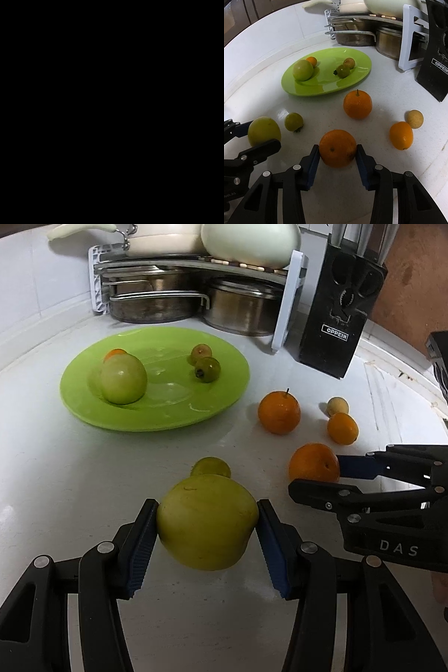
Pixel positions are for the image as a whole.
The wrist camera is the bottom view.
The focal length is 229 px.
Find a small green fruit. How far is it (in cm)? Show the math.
Position in the image: (211, 466)
Endpoints: (193, 466), (229, 468)
Apparent size = √((229 − 193)² + (468 − 466)²) = 36 px
True size ≈ 2.6 cm
Distance = focal length × true size ÷ apparent size = 229 × 2.6 ÷ 36 = 16.5 cm
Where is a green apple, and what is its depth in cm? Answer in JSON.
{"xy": [123, 379], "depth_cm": 19.6}
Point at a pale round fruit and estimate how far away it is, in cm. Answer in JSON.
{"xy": [338, 405], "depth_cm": 22.9}
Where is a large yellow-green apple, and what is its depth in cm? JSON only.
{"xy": [205, 521], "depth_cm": 9.1}
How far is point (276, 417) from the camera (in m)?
0.20
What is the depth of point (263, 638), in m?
0.10
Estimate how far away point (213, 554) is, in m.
0.09
